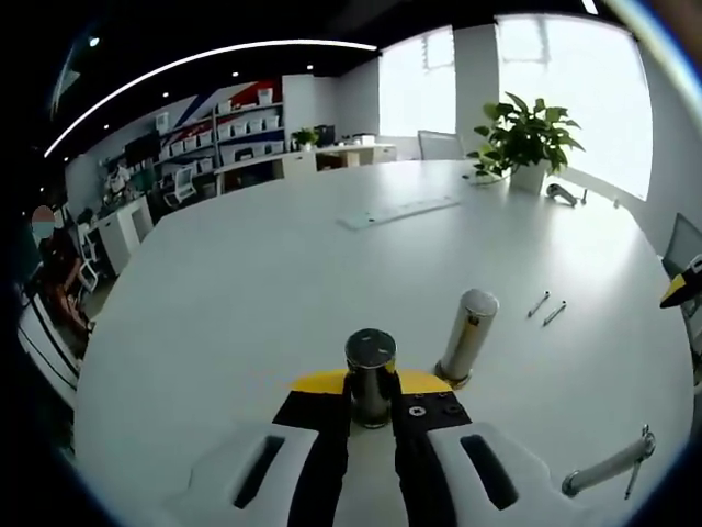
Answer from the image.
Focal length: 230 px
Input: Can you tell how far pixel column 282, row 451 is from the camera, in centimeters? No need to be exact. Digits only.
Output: 5
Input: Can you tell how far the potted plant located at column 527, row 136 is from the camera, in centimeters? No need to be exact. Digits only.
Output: 53
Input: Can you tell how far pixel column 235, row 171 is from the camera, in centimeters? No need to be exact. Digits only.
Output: 374
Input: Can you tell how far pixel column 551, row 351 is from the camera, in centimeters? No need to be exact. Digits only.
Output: 14
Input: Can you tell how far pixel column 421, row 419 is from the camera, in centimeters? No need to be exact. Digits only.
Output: 7
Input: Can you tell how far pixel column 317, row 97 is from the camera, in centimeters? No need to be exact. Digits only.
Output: 407
